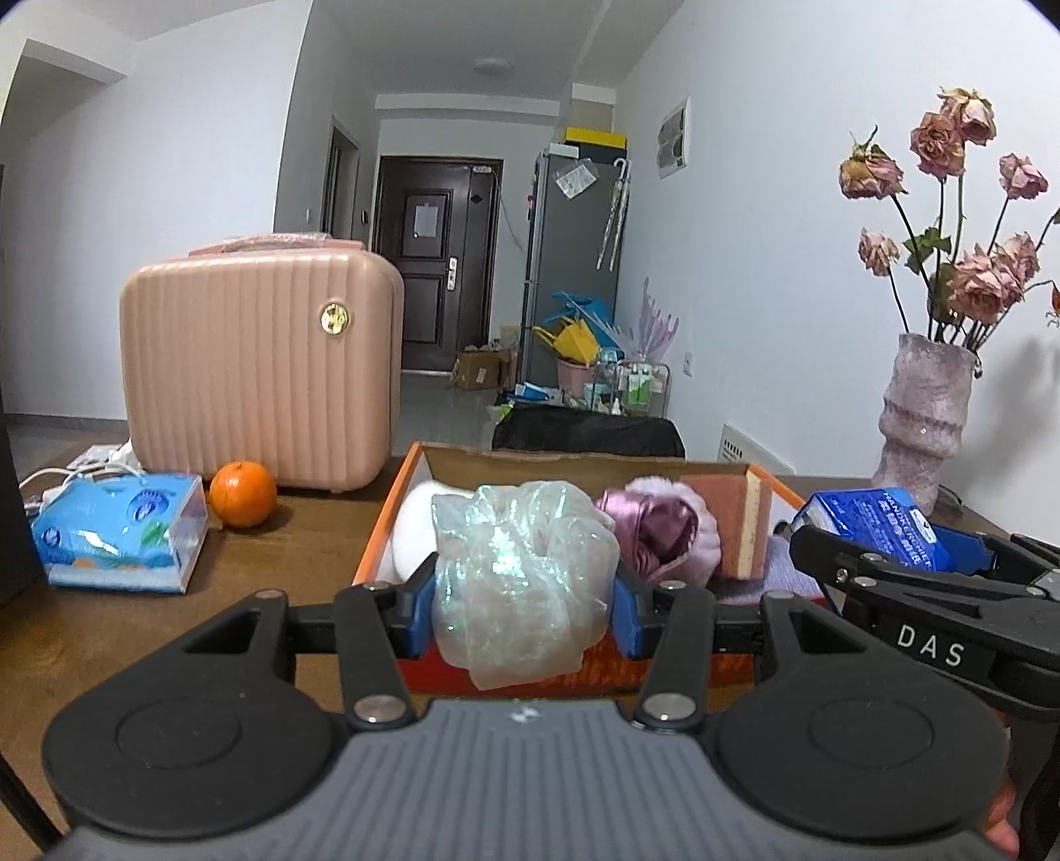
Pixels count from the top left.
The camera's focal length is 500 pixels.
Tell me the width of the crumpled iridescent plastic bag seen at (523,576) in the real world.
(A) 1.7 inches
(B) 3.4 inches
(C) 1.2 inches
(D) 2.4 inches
A
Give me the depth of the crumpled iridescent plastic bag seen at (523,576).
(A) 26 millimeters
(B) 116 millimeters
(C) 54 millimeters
B
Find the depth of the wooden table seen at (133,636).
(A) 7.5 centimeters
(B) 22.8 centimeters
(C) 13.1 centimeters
B
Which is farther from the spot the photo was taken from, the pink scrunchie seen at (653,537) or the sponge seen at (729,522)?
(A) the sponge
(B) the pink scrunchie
A
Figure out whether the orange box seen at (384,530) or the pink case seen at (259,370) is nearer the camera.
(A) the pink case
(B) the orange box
B
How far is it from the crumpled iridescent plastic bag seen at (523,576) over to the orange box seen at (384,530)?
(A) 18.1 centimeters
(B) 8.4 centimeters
A
